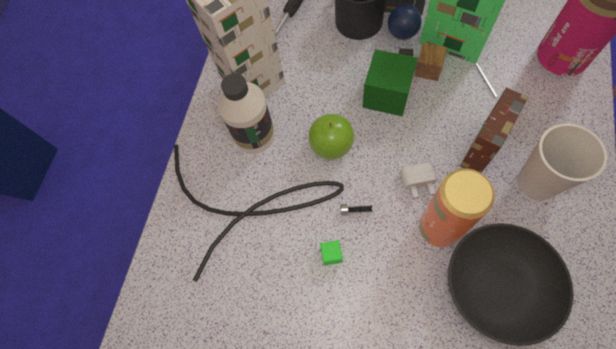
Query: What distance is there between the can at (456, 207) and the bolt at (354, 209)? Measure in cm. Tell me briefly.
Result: About 15.9 centimetres, straight-line.
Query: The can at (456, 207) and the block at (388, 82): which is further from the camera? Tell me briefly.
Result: The block is further away.
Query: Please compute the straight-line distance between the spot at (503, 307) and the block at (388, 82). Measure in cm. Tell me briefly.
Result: They're about 30.9 centimetres apart.
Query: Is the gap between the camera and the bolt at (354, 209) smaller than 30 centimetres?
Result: No.
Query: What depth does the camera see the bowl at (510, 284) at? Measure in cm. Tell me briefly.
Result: 50.4 centimetres, roughly.
